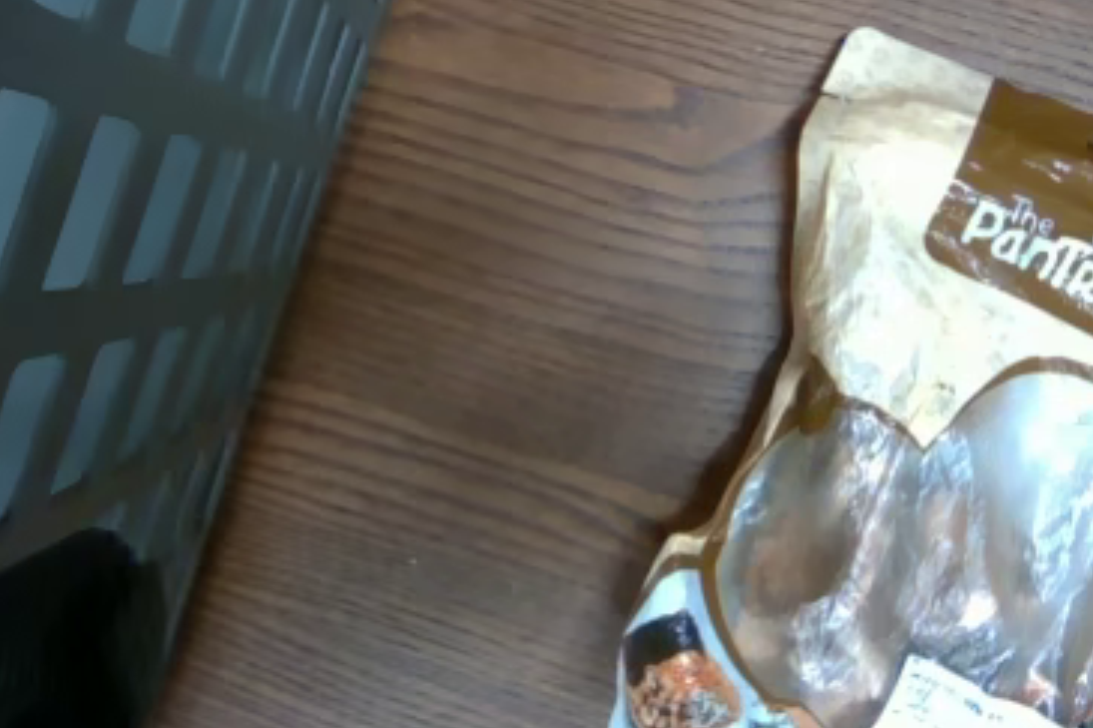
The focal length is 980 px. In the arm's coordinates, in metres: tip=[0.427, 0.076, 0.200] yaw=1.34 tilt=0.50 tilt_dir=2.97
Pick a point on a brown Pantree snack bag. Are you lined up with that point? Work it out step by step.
Brown Pantree snack bag: at (1091, 292)
Spot straight below the gripper: (628, 385)
Offset right in the picture ≈ 0.126 m
Offset up in the picture ≈ 0.030 m
Picture right, in the arm's axes = (cos(yaw), sin(yaw)) = (cos(1.34), sin(1.34)) = (0.229, 0.973)
Picture up, in the arm's axes = (-sin(yaw), cos(yaw)) = (-0.973, 0.229)
Move = offset right × picture right + offset up × picture up = 0.126 × (0.229, 0.973) + 0.030 × (-0.973, 0.229) = (0.000, 0.129) m
Target = tip + move = (0.427, 0.076) + (0.000, 0.129) = (0.427, 0.205) m
Length of the move = √(0.000² + 0.129²) = 0.129 m
Lined up (within 0.02 m)? 0.129 ≥ 0.02, so no
